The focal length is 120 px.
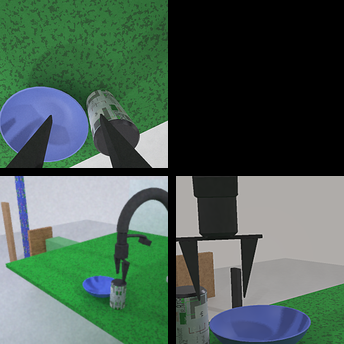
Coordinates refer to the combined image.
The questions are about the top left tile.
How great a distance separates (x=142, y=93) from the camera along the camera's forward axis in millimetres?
291

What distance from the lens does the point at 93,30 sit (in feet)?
0.791

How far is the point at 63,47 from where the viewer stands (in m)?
0.246

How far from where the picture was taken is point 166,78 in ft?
0.932

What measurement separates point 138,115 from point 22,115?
27.9 centimetres

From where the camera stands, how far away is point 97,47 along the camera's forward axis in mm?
252

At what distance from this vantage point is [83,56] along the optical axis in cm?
25.5

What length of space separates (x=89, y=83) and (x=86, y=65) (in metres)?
0.041

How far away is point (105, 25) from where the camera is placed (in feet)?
0.787

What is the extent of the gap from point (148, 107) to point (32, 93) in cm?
27.0

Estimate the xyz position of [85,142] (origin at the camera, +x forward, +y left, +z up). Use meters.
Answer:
(0.326, -0.003, -0.157)

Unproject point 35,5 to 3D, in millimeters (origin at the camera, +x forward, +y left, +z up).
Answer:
(219, 89, 146)

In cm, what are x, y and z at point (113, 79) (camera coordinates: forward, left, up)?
(27.6, -6.6, 1.1)

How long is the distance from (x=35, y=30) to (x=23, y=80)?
110 millimetres

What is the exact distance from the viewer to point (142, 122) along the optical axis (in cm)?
31.7

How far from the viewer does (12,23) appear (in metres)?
0.225

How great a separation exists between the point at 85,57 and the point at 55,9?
0.105m
